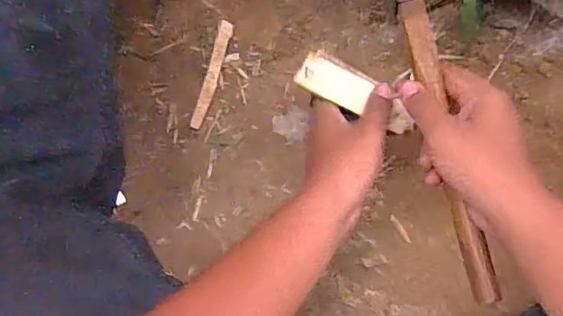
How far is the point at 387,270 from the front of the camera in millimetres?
599

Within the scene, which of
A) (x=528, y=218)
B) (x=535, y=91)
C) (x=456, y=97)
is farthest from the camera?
(x=535, y=91)

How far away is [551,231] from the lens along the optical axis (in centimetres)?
33.7

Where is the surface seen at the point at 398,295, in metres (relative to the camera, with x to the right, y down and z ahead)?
(0.139, 0.166, 0.603)

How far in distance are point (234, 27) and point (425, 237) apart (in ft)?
1.10

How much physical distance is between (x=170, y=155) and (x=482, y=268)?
363 mm

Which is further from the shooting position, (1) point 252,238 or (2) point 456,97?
(2) point 456,97

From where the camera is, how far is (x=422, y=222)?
0.59 m

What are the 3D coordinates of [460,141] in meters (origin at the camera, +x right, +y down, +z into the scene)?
(0.130, -0.011, 0.378)

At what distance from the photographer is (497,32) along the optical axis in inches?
21.63

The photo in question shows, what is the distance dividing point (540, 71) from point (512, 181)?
0.802ft

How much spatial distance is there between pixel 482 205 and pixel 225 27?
36.0 centimetres

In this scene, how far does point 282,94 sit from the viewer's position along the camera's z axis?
0.59 m

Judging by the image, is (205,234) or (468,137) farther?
(205,234)

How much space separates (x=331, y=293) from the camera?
59.5 centimetres

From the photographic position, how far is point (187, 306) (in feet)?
1.03

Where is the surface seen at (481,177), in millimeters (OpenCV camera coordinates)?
(142, 15, 367)

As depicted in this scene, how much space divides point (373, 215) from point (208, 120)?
0.23m

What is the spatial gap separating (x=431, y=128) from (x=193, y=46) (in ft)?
1.06

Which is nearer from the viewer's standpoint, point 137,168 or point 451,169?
point 451,169

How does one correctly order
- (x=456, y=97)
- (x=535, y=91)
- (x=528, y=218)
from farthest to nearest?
(x=535, y=91) > (x=456, y=97) > (x=528, y=218)

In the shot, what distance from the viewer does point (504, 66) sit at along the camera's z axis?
55.8 centimetres

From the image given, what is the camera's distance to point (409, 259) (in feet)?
1.96
